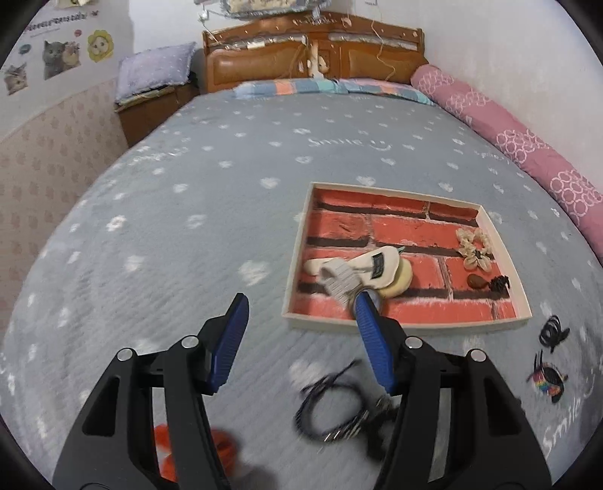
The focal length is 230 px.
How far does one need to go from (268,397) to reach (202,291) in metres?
0.152

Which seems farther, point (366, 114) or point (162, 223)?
point (366, 114)

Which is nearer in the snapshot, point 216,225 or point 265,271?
point 265,271

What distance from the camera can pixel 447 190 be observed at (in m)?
0.429

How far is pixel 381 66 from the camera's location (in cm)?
131.3

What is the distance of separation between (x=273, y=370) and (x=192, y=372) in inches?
6.65

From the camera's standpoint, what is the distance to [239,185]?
0.442 m

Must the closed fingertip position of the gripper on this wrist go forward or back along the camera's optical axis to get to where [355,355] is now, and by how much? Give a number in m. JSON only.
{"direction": "forward", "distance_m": 0.083}

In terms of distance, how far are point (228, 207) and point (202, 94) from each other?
1.695 m

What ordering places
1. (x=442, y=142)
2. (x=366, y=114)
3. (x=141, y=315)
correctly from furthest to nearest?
(x=366, y=114), (x=442, y=142), (x=141, y=315)

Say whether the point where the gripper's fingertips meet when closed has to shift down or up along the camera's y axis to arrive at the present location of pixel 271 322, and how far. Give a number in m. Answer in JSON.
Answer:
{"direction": "down", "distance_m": 0.055}

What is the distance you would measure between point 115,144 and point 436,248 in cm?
204.3

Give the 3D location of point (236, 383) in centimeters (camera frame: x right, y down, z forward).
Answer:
(-6.4, 14.1, 19.3)

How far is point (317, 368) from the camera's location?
0.206 metres

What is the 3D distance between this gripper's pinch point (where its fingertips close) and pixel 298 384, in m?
0.123

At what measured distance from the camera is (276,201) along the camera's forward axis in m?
0.400

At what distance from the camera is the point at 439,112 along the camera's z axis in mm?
1017

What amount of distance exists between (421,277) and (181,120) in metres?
1.154

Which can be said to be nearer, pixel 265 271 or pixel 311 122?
pixel 265 271

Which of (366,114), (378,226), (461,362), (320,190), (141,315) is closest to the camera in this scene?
(461,362)

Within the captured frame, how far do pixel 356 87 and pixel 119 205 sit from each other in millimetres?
1394

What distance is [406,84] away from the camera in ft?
4.426

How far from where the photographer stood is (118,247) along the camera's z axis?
321 mm

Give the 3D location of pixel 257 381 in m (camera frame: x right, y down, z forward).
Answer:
(-0.043, 0.139, 0.196)

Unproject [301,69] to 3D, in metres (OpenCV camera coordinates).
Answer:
(0.002, -1.235, 1.357)

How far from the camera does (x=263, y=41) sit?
1.261 meters

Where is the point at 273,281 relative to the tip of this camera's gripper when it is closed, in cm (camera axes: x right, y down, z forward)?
(-3.4, 1.6, 15.2)
